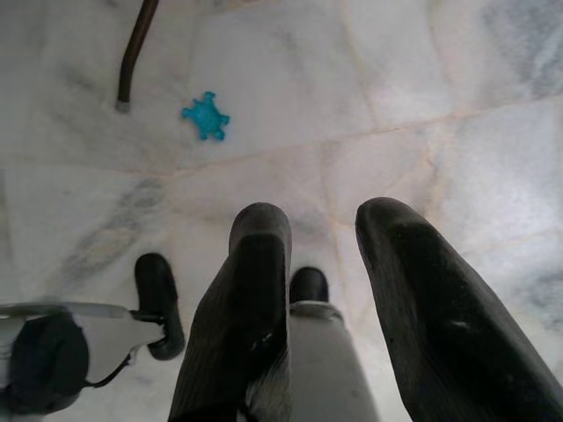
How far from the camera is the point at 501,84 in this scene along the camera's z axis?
2.006ft

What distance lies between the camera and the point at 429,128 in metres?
0.616

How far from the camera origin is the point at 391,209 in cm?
8.7

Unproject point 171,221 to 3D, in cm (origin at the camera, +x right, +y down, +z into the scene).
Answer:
(-20.0, 2.4, 64.4)

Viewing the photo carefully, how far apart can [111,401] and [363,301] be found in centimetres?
49.9

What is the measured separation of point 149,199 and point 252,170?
19.7cm

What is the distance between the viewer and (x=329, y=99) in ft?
2.057

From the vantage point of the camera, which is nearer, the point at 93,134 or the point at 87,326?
the point at 87,326

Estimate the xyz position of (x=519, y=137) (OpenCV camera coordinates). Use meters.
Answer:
(0.410, -0.122, 0.608)

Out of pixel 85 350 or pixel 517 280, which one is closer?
pixel 85 350

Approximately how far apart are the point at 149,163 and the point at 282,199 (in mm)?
254

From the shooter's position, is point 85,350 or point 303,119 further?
point 303,119

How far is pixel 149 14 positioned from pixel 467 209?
61.1 centimetres

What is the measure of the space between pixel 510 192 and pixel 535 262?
0.415 feet

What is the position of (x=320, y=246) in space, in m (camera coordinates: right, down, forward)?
(0.068, 0.068, 0.623)

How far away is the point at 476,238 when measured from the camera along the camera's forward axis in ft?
1.995

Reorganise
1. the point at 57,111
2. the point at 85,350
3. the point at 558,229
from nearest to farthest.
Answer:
the point at 85,350, the point at 558,229, the point at 57,111

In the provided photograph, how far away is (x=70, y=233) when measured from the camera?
2.172ft

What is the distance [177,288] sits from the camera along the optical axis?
643 mm

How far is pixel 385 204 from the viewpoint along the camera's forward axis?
0.091 m

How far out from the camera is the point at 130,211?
0.651 meters

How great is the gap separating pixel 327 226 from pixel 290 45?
33.2 cm

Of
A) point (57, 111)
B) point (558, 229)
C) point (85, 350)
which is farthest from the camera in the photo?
point (57, 111)
